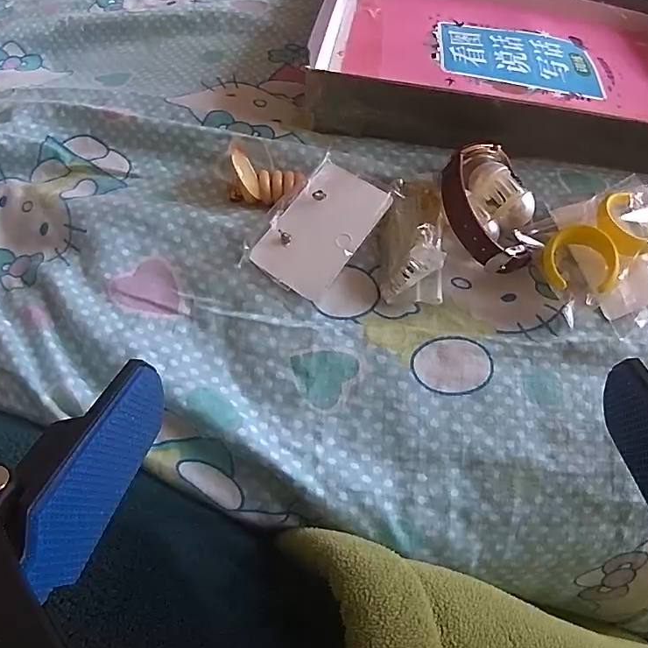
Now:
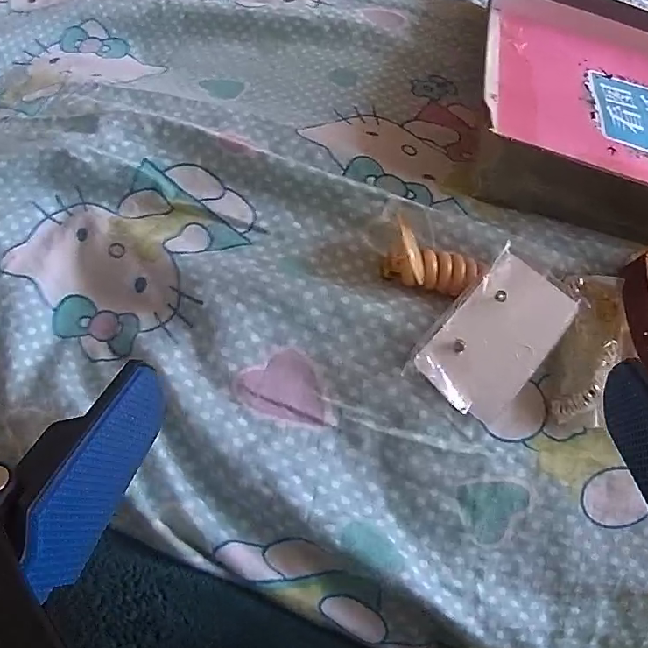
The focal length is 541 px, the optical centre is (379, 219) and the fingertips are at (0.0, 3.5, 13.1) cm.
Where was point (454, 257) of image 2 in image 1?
[284, 174]
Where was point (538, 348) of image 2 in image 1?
[355, 235]
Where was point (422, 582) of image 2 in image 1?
[259, 439]
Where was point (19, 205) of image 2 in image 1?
out of view
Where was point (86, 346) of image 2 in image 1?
[4, 282]
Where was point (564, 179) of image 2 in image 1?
[388, 102]
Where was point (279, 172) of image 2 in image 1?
[147, 129]
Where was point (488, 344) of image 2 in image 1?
[311, 235]
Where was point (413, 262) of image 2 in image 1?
[244, 178]
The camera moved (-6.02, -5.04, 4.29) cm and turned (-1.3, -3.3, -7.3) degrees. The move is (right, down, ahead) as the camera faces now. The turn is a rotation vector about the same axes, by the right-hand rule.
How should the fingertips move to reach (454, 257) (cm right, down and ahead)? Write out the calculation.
Same point in image 1: (284, 174)
Lens distortion: small
Corrected for the turn = (284, 174) rotated by (1.3, 3.3, 7.3) degrees = (323, 152)
Shift in x = 323 - 454 = -131 px
Pixels from centre = 323 - 379 = -56 px
Depth = (focal length · move right - pixels from centre · move ahead) / shift = (541 · (-6.02) - (-56) · 4.29) / (-131) = (-3256.82 - (-240.24)) / (-131) = -3016.58 / (-131) = 23.0 cm
Right of the camera = (x - centre x) · depth / focal length = (454 - 379) · 23.0 / 541 = 3.2 cm
Down from the camera = (y - centre y) · depth / focal length = (257 - 219) · 23.0 / 541 = 1.6 cm
From the fingertips = (right, down, depth) - fingertips = (3.2, 1.6, 23.0) - (0.0, 3.5, 13.1) = (3.2, -1.9, 9.9) cm
Between the fingers? no
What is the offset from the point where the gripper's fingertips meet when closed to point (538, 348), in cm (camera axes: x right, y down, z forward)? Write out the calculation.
Same point in image 1: (355, 235)
Lens distortion: small
Corrected for the turn = (355, 235) rotated by (1.3, 3.3, 7.3) degrees = (385, 222)
Shift in x = 385 - 538 = -153 px
Pixels from centre = 385 - 379 = 6 px
Depth = (focal length · move right - pixels from centre · move ahead) / shift = (541 · (-6.02) - 6 · 4.29) / (-153) = (-3256.82 - 25.74) / (-153) = -3282.56 / (-153) = 21.5 cm
Right of the camera ≈ 6.7 cm
Down from the camera ≈ 5.4 cm
From the fingertips = (right, down, depth) - fingertips = (6.7, 5.4, 21.5) - (0.0, 3.5, 13.1) = (6.7, 1.9, 8.4) cm
Between the fingers? no
